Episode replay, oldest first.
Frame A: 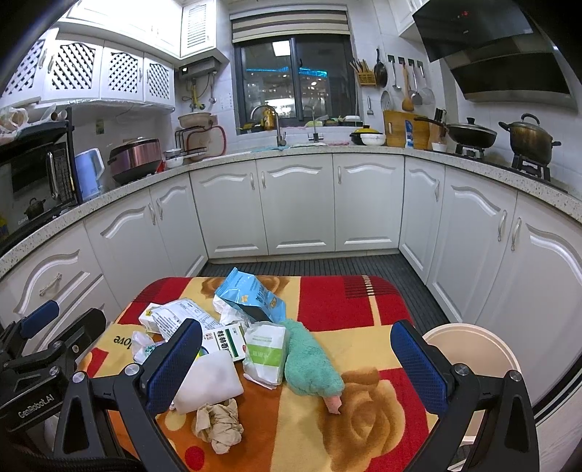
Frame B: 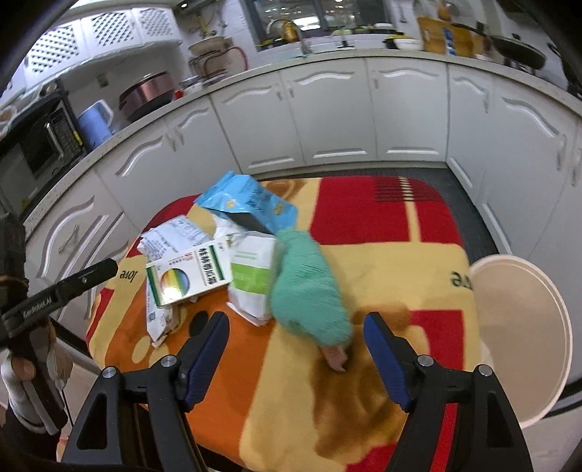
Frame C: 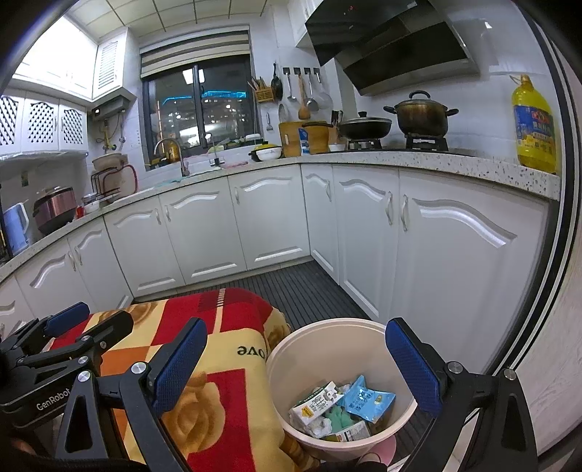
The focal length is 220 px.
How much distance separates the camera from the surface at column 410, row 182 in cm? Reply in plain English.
The surface at column 410, row 182 sits about 53.4 centimeters away.

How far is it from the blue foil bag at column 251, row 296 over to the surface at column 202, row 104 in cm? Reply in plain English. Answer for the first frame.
The distance is about 195.6 centimeters.

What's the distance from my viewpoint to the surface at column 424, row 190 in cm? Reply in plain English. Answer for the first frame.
Close to 102.1 centimeters.

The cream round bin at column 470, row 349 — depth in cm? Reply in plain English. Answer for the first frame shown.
Close to 35.2 centimeters.

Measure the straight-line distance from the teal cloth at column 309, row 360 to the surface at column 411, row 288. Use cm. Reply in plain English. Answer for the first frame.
My estimate is 112.1 centimeters.

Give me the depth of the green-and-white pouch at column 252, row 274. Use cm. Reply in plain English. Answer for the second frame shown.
Around 19.7 centimeters.

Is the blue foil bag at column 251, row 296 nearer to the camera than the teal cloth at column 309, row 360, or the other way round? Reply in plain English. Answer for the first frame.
That's the teal cloth.

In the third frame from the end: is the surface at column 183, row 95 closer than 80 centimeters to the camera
No

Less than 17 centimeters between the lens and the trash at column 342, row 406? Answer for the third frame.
No

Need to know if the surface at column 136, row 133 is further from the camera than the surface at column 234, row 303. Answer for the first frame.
Yes

